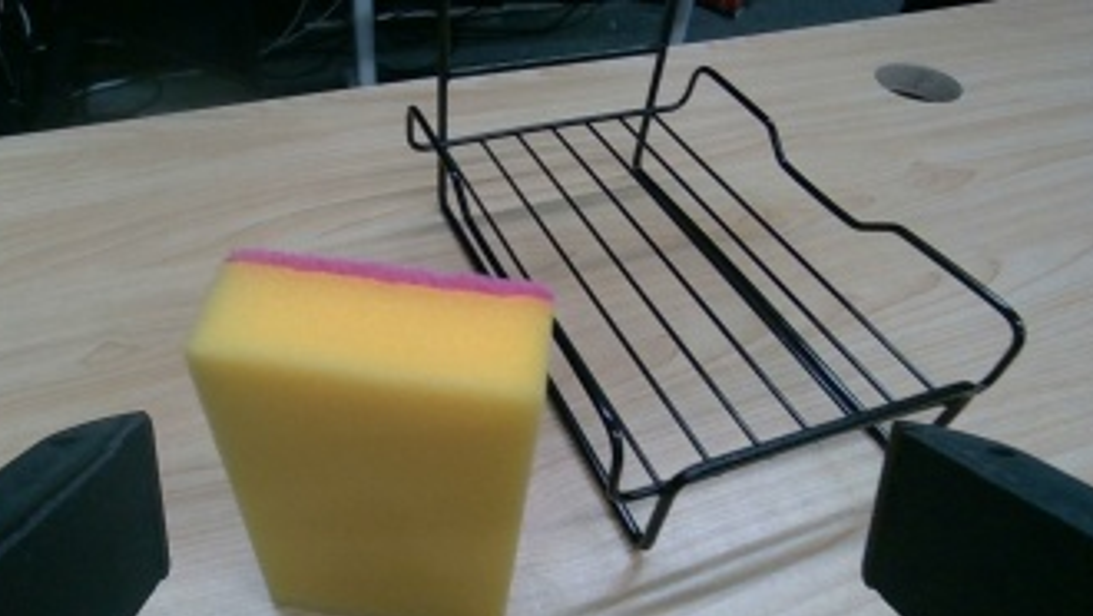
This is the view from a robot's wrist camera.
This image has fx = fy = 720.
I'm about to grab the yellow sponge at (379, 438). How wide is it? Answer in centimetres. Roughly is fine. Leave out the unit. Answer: 7
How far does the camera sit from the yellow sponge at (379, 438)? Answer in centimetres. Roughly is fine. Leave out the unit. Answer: 14
